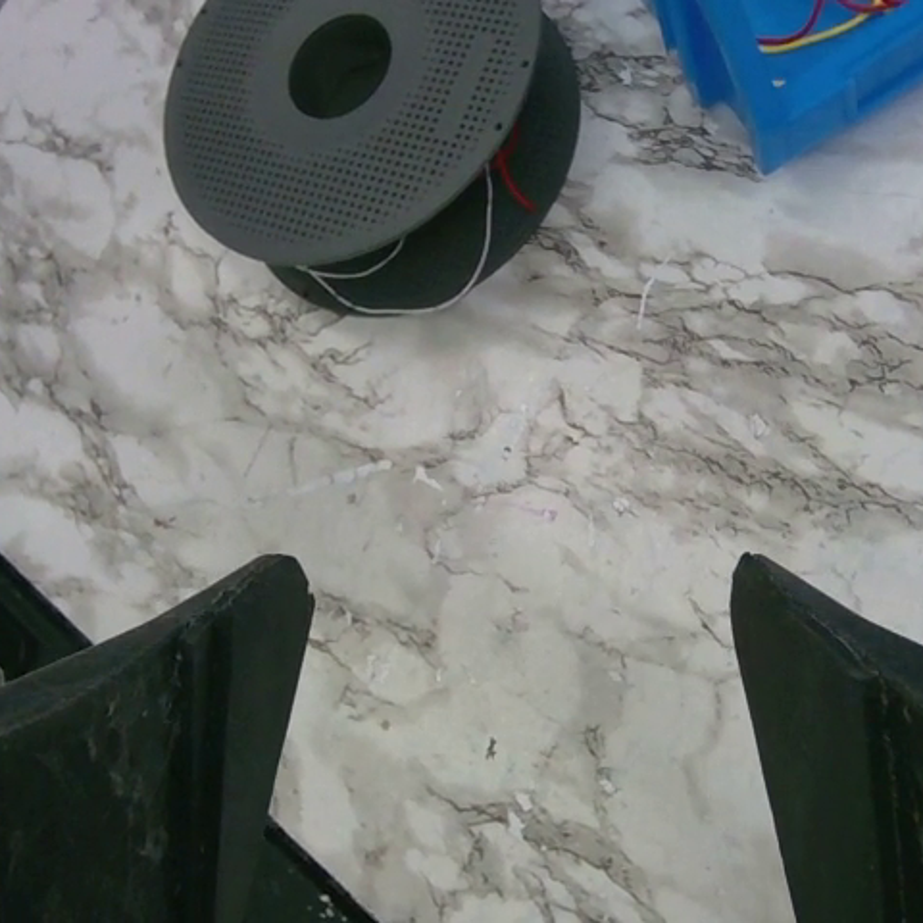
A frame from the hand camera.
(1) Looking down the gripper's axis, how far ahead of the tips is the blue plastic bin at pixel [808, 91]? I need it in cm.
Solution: 24.1 cm ahead.
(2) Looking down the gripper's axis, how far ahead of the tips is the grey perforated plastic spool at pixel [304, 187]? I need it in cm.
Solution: 25.8 cm ahead.
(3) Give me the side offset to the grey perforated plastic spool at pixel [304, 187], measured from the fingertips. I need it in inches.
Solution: About 4.1 in left, I think.
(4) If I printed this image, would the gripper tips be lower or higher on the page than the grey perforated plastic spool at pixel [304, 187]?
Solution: The gripper tips are lower in the image.
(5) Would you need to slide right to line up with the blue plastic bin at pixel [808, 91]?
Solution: Yes.
